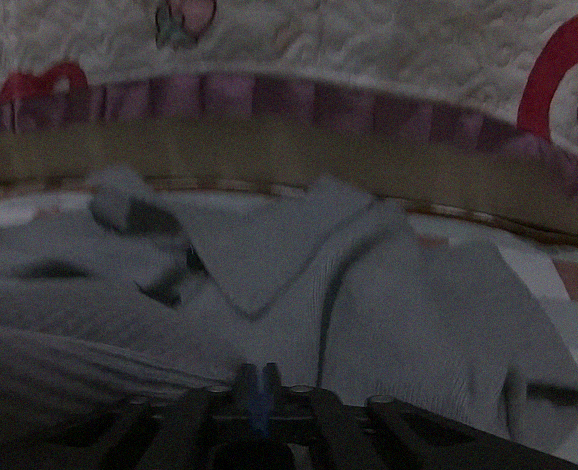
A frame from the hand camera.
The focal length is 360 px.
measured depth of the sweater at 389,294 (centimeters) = 20.1
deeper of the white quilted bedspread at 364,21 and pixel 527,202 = pixel 527,202
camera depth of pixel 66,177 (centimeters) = 43.8
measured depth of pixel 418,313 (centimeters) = 18.6
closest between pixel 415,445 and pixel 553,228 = pixel 415,445
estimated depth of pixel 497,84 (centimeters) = 29.2
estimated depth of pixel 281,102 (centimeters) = 34.2
